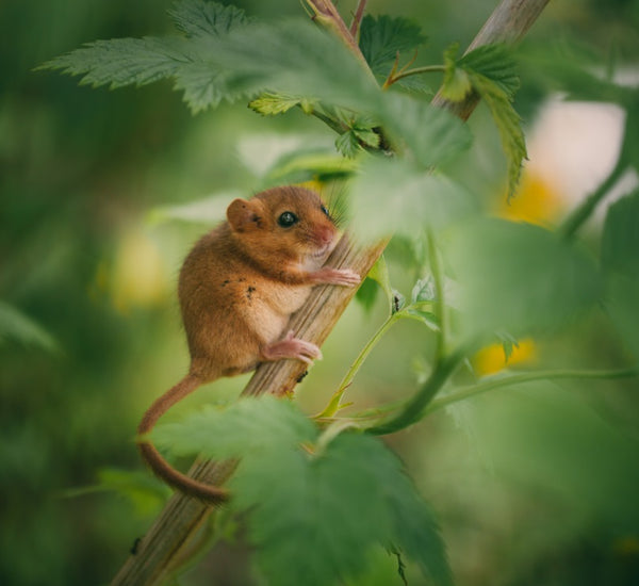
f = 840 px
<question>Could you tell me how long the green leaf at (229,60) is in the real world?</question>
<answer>Roughly 7.2 centimeters.</answer>
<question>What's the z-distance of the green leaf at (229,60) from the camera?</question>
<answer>Around 18.0 centimeters.</answer>
